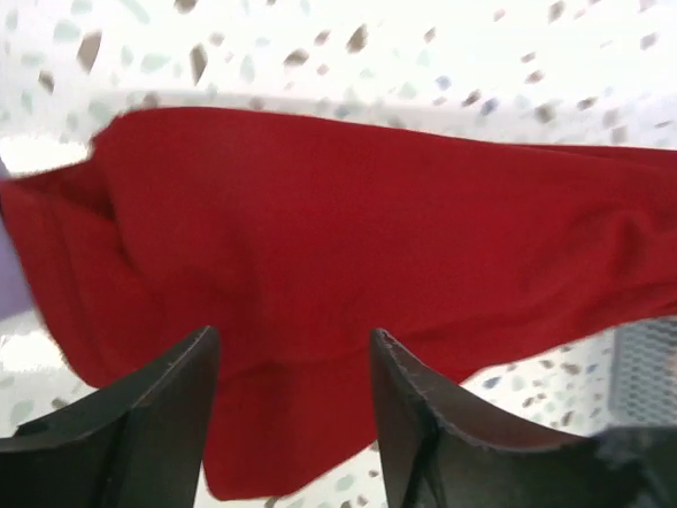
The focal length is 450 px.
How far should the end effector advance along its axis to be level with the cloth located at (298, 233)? 14.6 cm
